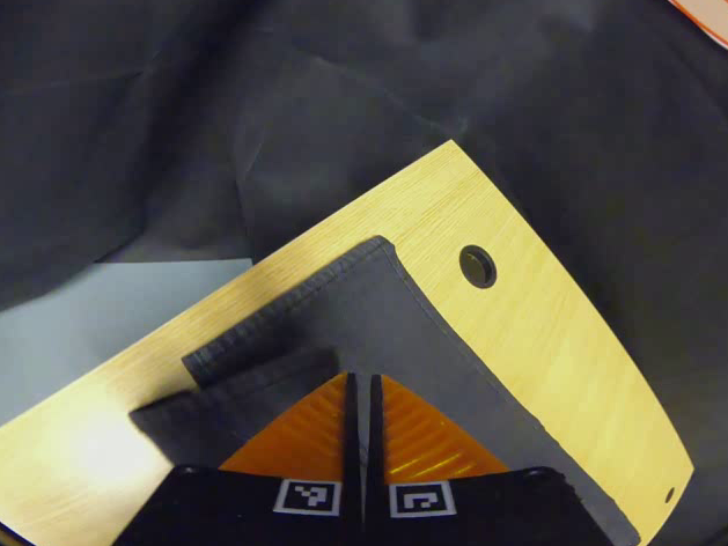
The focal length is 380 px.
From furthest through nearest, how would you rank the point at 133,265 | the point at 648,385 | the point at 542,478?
1. the point at 133,265
2. the point at 648,385
3. the point at 542,478

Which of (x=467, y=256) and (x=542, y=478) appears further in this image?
(x=467, y=256)

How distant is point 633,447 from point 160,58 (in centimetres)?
91.6

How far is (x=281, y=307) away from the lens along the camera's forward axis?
0.919 ft

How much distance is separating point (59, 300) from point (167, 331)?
954mm

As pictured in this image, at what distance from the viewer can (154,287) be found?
99.9 cm

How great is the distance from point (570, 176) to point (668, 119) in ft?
0.544

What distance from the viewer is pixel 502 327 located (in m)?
0.378

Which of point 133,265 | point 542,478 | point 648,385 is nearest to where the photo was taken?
point 542,478

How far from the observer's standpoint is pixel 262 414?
237 millimetres

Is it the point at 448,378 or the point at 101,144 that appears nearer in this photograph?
the point at 448,378

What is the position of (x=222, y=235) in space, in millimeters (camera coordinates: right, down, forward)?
(-395, -111, 978)

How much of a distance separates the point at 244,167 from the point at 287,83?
0.840 feet

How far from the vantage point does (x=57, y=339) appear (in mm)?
788

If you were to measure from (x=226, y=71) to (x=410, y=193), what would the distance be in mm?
389

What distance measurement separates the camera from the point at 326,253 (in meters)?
0.320

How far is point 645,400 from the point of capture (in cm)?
41.9

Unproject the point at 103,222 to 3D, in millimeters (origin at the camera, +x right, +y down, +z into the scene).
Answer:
(-592, -108, 685)

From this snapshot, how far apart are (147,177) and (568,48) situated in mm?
770

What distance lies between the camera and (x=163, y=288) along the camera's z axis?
1.014m

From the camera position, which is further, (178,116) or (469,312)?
(178,116)

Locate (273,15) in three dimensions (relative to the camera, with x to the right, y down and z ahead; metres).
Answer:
(-0.136, -0.423, 0.407)

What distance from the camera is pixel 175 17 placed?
31.4cm
